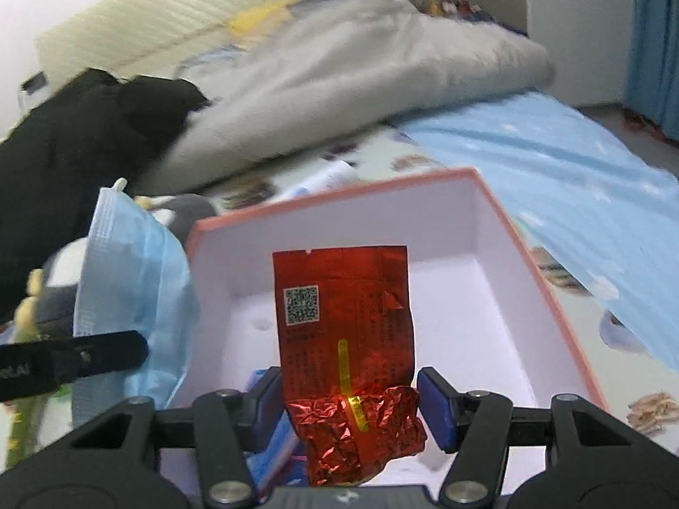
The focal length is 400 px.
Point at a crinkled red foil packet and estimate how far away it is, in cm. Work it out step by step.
Location: (344, 319)
Edge pixels: (282, 371), (414, 357)
Apparent size = √((414 - 282)² + (371 - 357)²) = 133 px
Real size ≈ 4.7 cm
Distance from the camera = focal length × real size / apparent size = 400 × 4.7 / 133 = 14.1 cm
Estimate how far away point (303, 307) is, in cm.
13.1
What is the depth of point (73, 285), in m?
0.424
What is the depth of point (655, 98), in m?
1.498
